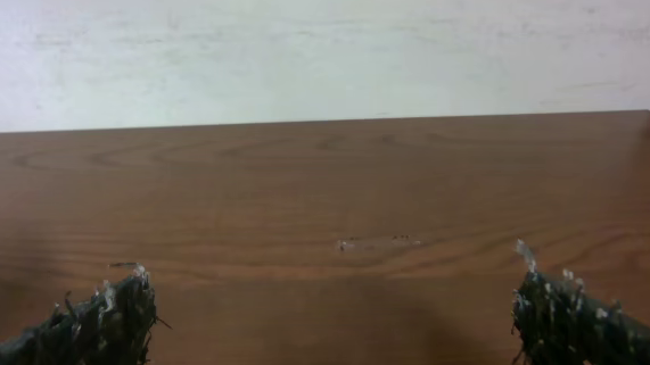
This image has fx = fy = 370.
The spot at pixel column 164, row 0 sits 519 mm from the camera.
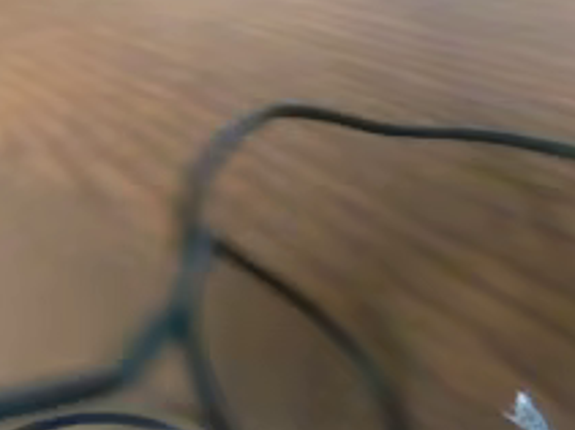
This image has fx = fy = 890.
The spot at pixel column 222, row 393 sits 321 mm from the camera.
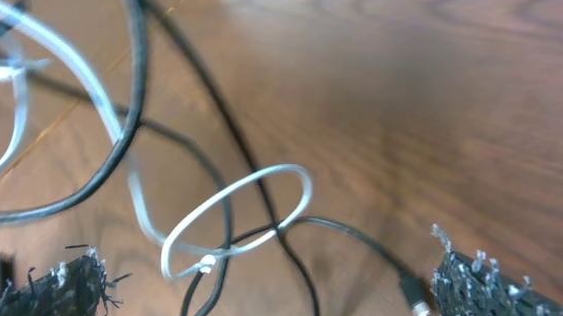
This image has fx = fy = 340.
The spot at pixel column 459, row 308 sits 80 mm from the camera.
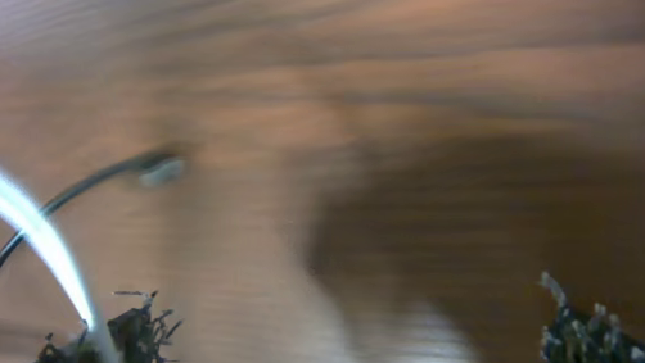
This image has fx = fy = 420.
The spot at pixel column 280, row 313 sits 148 mm from the camera.
